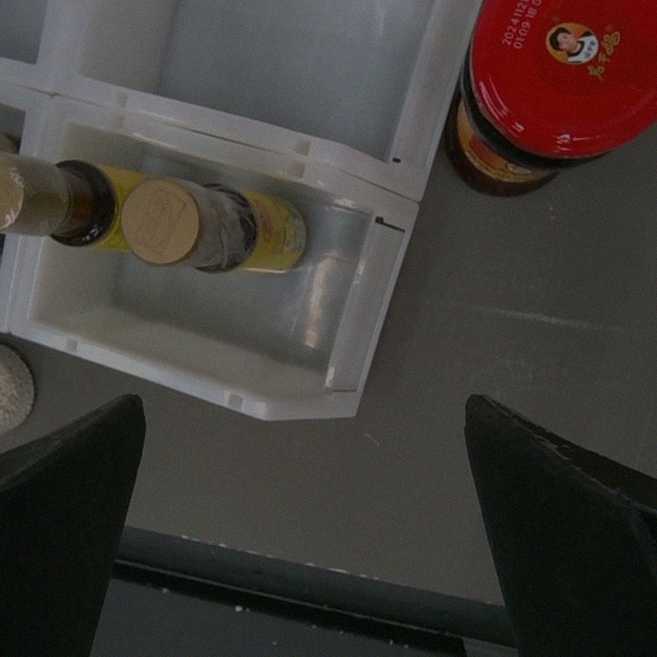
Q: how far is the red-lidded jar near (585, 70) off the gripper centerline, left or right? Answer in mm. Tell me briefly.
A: Close to 87mm to the right.
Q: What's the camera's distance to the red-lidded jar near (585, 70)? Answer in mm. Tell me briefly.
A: 164mm or so.
